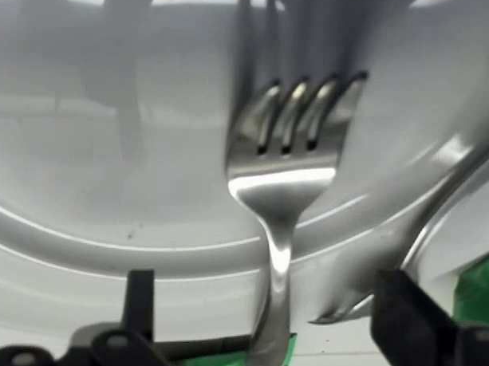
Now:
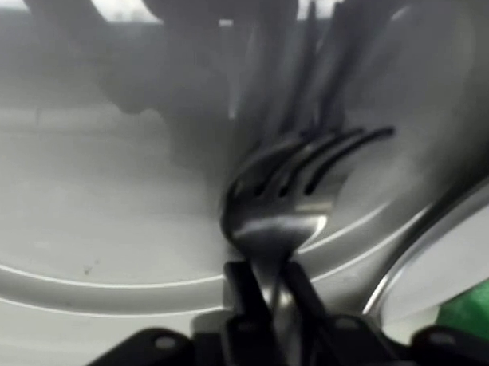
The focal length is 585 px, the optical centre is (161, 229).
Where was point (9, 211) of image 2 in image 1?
[59, 177]
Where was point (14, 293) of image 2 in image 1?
[59, 258]
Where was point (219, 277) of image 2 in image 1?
[253, 244]
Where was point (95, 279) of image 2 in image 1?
[134, 246]
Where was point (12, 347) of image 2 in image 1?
[52, 313]
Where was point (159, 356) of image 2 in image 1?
on the gripper
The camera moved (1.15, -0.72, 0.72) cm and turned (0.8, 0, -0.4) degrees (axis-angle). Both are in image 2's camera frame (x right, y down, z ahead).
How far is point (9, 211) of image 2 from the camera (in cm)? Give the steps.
Same point in image 1: (59, 177)
Lens distortion: small
With the camera's turn undone = (59, 177) rotated by (-0.8, 0, 0.4) degrees = (59, 185)
Disparity in x = 59 − 9 = 50 px
Pixels from centre = 59 − 161 = -102 px
Depth = (focal length × move right − pixels from centre × move ahead) ÷ disparity = (585 × 1.15 − (-102) × 0.72) ÷ 50 = (672.75 − (-73.44)) ÷ 50 = 746.19 ÷ 50 = 14.9 cm
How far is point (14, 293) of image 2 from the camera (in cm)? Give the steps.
Same point in image 1: (59, 258)
Lens distortion: small
With the camera's turn undone = (59, 258) rotated by (-0.8, 0, 0.4) degrees = (59, 265)
Disparity in x = 59 − 14 = 45 px
Pixels from centre = 59 − 161 = -102 px
Depth = (focal length × move right − pixels from centre × move ahead) ÷ disparity = (585 × 1.15 − (-102) × 0.72) ÷ 45 = (672.75 − (-73.44)) ÷ 45 = 746.19 ÷ 45 = 16.6 cm
